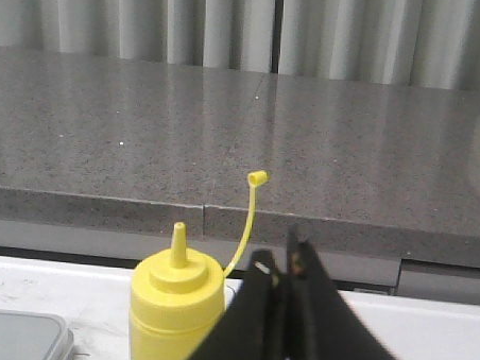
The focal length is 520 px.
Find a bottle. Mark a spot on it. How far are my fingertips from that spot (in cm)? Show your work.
Where the fingertips would meet: pixel (288, 288), depth ≈ 11.7 cm
Bottle: pixel (177, 284), depth ≈ 32.8 cm
Forward = object depth − fingertip depth = 32.8 − 11.7 = 21.1 cm
Right of the fingertips ≈ -6.4 cm
Down from the fingertips ≈ 5.5 cm
Total distance = √(forward² + right² + down²) = √(21.1² + (-6.4)² + 5.5²) = 22.7 cm
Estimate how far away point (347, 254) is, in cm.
58.9
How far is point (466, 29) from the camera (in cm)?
109.8
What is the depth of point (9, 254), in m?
0.623
